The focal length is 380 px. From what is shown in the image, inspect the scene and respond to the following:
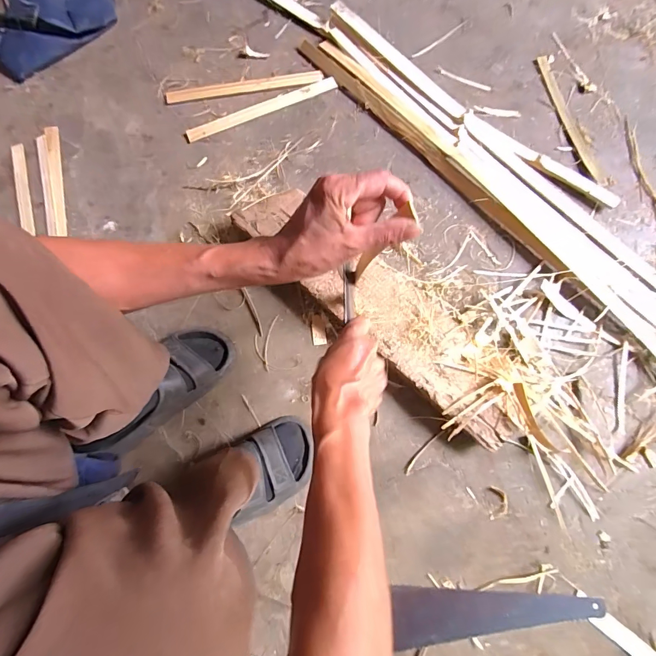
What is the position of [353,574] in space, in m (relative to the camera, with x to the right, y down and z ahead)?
(0.016, 0.151, 0.230)

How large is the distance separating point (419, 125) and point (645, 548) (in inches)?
30.71

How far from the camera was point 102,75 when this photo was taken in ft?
2.420

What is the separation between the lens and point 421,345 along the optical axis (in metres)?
0.583

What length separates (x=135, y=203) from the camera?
0.685 metres

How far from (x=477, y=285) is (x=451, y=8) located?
0.622 meters

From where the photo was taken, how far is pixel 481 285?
2.083 ft

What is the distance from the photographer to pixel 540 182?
69.3 centimetres

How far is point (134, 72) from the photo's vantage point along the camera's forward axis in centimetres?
73.7

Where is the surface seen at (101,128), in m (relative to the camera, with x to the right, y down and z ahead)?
(-0.434, -0.383, 0.721)

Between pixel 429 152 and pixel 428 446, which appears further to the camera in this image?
pixel 429 152

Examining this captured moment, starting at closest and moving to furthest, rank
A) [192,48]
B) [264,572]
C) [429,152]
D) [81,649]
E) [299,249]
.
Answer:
1. [81,649]
2. [299,249]
3. [264,572]
4. [429,152]
5. [192,48]

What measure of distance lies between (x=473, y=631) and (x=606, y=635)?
0.192 metres

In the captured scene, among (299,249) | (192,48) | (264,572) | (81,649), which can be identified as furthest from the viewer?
(192,48)

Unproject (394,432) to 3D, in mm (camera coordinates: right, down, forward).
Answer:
(106, 166, 598)

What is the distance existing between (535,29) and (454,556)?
3.329 feet

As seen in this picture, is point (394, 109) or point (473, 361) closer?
point (473, 361)

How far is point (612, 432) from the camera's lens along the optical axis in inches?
23.69

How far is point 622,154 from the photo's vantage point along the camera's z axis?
72.1cm

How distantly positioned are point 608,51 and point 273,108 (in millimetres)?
701

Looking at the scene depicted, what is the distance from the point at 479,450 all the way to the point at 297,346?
333mm

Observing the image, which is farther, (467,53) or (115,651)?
(467,53)

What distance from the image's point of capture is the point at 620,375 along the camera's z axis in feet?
2.051
